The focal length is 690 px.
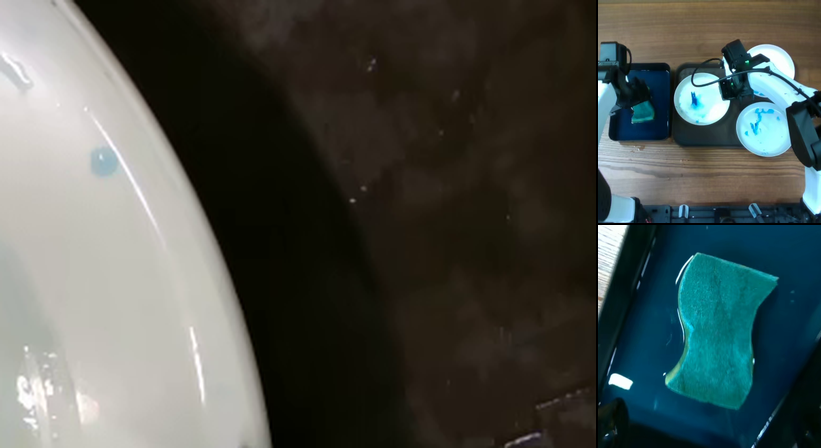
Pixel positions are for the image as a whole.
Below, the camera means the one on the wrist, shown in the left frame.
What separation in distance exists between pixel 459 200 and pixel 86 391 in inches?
2.29

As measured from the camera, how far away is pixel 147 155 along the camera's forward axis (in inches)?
3.42

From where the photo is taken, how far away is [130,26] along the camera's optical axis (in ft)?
0.291

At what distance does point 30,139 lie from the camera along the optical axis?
89 millimetres

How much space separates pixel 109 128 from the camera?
8.7 centimetres

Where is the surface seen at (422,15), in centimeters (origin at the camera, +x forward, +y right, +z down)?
(8.3, 1.5, -2.5)

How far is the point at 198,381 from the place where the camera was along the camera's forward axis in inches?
3.66

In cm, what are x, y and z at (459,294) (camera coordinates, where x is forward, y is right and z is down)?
(9.0, 2.1, 0.9)

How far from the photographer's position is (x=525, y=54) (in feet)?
0.271

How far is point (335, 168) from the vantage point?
8.9 cm

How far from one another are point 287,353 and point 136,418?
0.023 meters

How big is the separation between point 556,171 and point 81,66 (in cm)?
6.0

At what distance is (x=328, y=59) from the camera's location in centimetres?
8.6

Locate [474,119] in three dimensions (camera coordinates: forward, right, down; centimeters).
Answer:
(8.5, 2.1, -1.3)

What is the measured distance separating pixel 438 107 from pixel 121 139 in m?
0.040

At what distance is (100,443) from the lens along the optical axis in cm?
9.8

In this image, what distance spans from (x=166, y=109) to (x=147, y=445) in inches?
1.86

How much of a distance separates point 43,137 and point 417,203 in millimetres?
49
